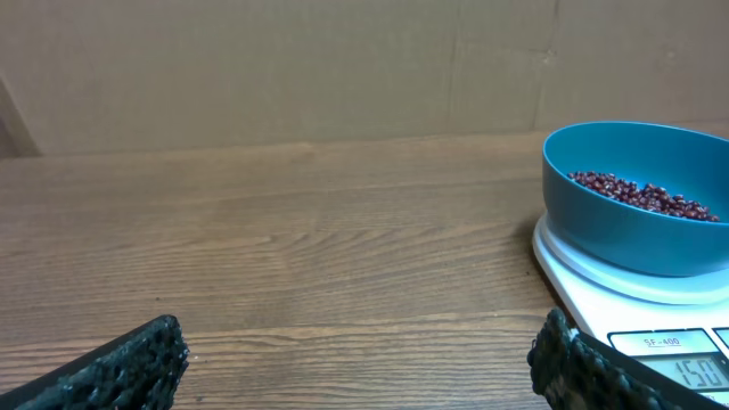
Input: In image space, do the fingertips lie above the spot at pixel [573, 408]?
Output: Yes.
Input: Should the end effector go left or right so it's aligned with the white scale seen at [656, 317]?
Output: Hmm, right.
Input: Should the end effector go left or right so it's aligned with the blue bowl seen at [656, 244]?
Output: Hmm, right.
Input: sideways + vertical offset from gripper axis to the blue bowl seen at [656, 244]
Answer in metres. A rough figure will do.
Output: The sideways and vertical offset from the gripper's axis to the blue bowl seen at [656, 244] is 0.19 m right and 0.06 m down.
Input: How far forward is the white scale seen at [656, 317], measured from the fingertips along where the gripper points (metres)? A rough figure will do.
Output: About 0.13 m.
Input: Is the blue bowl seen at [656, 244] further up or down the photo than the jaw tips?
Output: In the photo, the blue bowl seen at [656, 244] appears further up.
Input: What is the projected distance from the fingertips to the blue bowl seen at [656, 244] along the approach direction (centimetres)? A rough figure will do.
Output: Estimated 14 cm.
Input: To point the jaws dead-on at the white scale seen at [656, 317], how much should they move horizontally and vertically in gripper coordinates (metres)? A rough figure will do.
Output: It's 0.21 m right and 0.11 m down in the gripper's frame.
